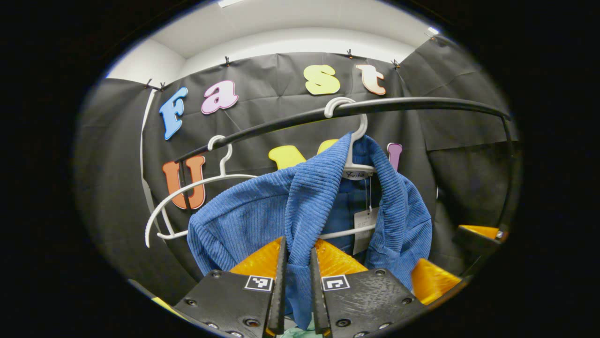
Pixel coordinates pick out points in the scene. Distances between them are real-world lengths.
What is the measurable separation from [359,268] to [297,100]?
70.2cm

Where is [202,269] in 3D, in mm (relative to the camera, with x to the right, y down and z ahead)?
(-104, 120, 103)

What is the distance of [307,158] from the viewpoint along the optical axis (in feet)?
2.10

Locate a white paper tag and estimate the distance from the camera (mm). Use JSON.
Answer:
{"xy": [363, 223], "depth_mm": 172}

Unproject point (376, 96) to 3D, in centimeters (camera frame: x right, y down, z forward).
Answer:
(40.2, -44.0, 61.0)

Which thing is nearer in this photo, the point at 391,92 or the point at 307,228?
the point at 307,228

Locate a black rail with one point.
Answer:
(422, 103)

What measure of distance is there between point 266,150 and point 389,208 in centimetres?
56.4

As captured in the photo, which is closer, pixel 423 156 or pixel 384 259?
pixel 384 259

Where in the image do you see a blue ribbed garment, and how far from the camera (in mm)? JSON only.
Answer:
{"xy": [244, 221], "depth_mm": 133}

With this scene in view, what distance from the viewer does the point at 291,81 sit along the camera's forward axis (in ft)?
1.99

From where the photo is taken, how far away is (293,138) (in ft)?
2.07

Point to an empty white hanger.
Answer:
(187,187)

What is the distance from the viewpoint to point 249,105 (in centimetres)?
61.0

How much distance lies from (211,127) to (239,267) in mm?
713

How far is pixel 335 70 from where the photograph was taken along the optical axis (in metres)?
0.60

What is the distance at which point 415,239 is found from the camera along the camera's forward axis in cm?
14.3

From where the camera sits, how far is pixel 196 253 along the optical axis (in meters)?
0.11

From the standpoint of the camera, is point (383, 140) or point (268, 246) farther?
point (383, 140)

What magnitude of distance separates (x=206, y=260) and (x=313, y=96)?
73.1cm

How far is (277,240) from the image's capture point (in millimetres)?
129
